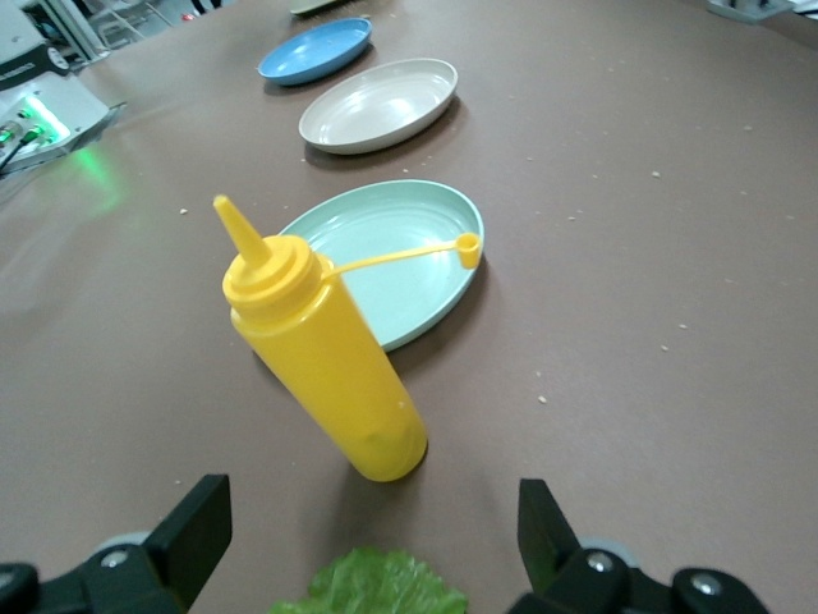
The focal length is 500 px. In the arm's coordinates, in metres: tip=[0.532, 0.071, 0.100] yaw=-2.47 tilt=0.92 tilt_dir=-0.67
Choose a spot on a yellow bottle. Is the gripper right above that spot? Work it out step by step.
Yellow bottle: pixel (297, 314)
Where the gripper would land: (454, 578)
Gap right in the image: about -0.024 m
Gap up in the image: about 0.057 m
Image right, in the arm's axes = (cos(yaw), sin(yaw)) = (cos(-2.47), sin(-2.47)) = (-0.783, -0.622)
Image up, in the arm's axes = (-sin(yaw), cos(yaw)) = (0.622, -0.783)
Move = gap right * image right + gap up * image up = -0.024 * (-0.783, -0.622) + 0.057 * (0.622, -0.783) = (0.054, -0.030) m
New position = tip + move = (0.532, 0.071) + (0.054, -0.030) = (0.586, 0.041) m
Length of the move = sqrt(0.054^2 + (-0.030)^2) = 0.062 m
Lined up (within 0.02 m)? 0.062 >= 0.02, so no
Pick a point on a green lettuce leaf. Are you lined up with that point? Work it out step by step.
Green lettuce leaf: pixel (367, 581)
Where the gripper would land: (454, 578)
Gap right in the image: about -0.042 m
Gap up in the image: about 0.000 m
Image right, in the arm's axes = (cos(yaw), sin(yaw)) = (cos(-2.47), sin(-2.47)) = (-0.783, -0.622)
Image up, in the arm's axes = (-sin(yaw), cos(yaw)) = (0.622, -0.783)
Move = gap right * image right + gap up * image up = -0.042 * (-0.783, -0.622) + 0.000 * (0.622, -0.783) = (0.033, 0.026) m
New position = tip + move = (0.532, 0.071) + (0.033, 0.026) = (0.565, 0.097) m
Length of the move = sqrt(0.033^2 + 0.026^2) = 0.042 m
Lined up (within 0.02 m)? 0.042 >= 0.02, so no
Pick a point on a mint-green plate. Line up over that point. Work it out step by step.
Mint-green plate: pixel (404, 297)
Where the gripper would land: (454, 578)
Gap right in the image: about -0.023 m
Gap up in the image: about 0.193 m
Image right, in the arm's axes = (cos(yaw), sin(yaw)) = (cos(-2.47), sin(-2.47)) = (-0.783, -0.622)
Image up, in the arm's axes = (-sin(yaw), cos(yaw)) = (0.622, -0.783)
Move = gap right * image right + gap up * image up = -0.023 * (-0.783, -0.622) + 0.193 * (0.622, -0.783) = (0.138, -0.137) m
New position = tip + move = (0.532, 0.071) + (0.138, -0.137) = (0.670, -0.066) m
Length of the move = sqrt(0.138^2 + (-0.137)^2) = 0.194 m
Lined up already (within 0.02 m)? 0.194 >= 0.02, so no
